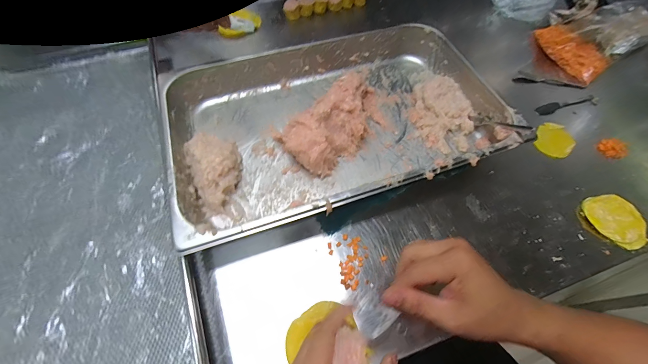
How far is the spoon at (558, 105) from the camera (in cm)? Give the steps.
Opposite edges: (535, 112), (597, 98)
Actual size parallel to the image plane ~ 12.4 cm
Size in pixels = sqrt((597 - 535)**2 + (112 - 98)**2) = 64 px
Focal length ~ 280 px
Depth = focal length * actual size / size in pixels = 280 * 12.4 / 64 = 54.2 cm
